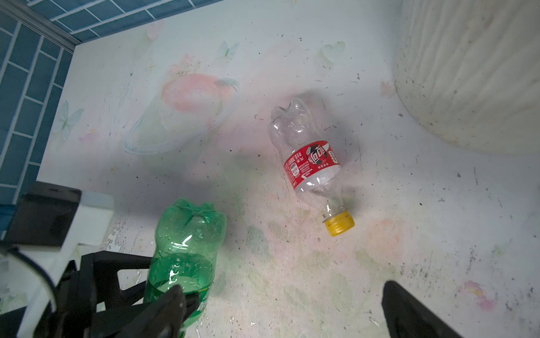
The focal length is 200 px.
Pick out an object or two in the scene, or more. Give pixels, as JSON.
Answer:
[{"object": "clear bottle", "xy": [309, 164]}]

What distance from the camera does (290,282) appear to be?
254mm

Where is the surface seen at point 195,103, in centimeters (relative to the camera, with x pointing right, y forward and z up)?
(-13.6, 39.0, 11.2)

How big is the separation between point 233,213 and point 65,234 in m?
0.19

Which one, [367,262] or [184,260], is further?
[367,262]

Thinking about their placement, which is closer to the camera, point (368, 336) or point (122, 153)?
point (368, 336)

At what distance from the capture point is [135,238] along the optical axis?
1.216 feet

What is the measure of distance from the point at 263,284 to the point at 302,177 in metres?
0.15

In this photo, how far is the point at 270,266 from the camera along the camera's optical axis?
0.27 m

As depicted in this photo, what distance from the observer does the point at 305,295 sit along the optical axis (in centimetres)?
24.4

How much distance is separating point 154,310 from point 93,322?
4.49 inches

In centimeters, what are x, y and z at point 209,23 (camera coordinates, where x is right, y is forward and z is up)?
(-12.0, 42.7, 27.3)

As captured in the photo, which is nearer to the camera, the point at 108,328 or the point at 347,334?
the point at 108,328

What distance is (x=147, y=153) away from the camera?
0.41 meters

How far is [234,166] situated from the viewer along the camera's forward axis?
326mm

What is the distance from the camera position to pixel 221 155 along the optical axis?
1.117ft

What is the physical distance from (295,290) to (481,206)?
0.22m

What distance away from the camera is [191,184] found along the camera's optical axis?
1.150 feet
